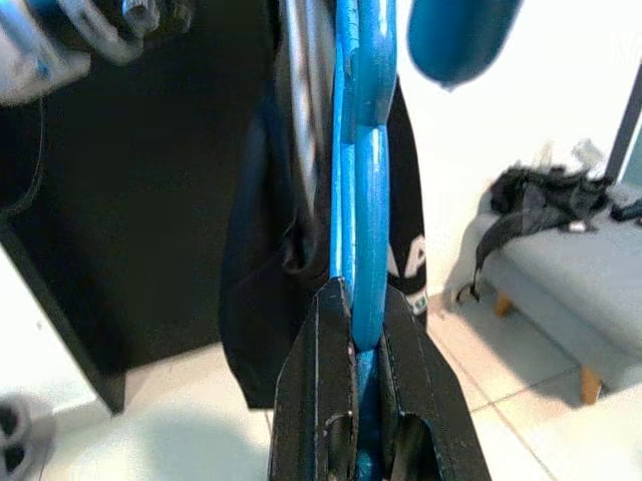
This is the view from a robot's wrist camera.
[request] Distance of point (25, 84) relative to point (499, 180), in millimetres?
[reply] 1075 mm
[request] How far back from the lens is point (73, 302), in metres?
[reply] 0.946 m
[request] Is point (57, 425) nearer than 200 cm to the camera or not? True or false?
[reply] True
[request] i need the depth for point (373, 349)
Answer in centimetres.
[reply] 7.6 cm
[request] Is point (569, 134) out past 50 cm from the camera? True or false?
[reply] True
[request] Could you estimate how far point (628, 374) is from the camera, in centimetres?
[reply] 82.5 cm
